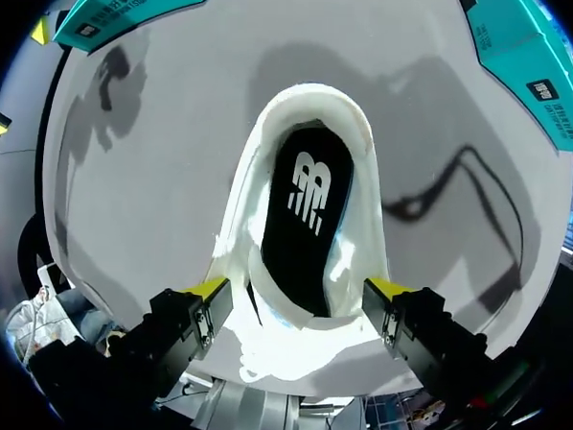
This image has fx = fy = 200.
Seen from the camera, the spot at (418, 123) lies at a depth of 16 centimetres.
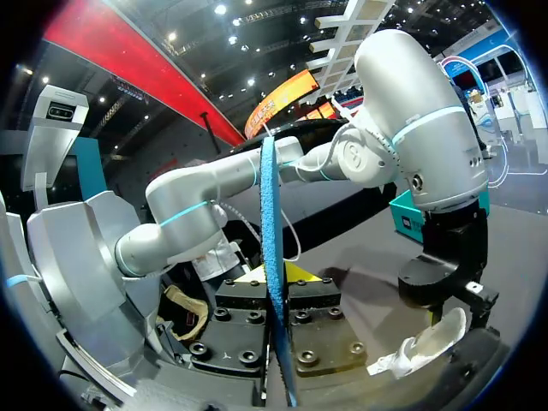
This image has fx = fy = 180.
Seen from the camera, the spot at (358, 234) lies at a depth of 87 centimetres.
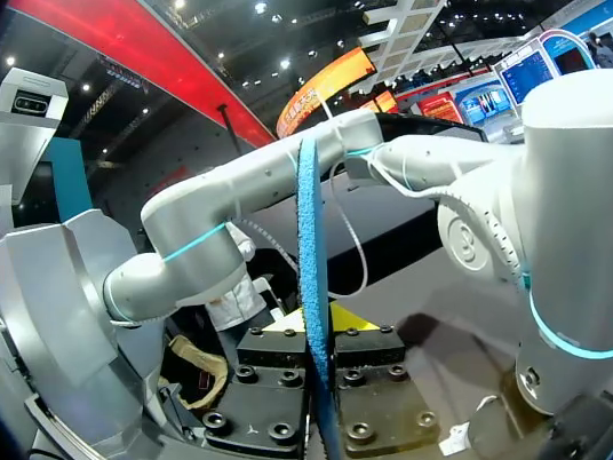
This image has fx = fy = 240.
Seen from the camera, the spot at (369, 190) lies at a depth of 256 centimetres.
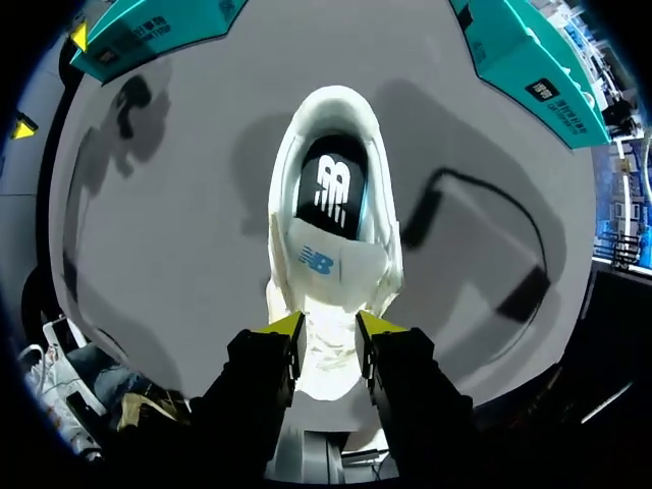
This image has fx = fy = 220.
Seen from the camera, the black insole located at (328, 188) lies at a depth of 18 centimetres.
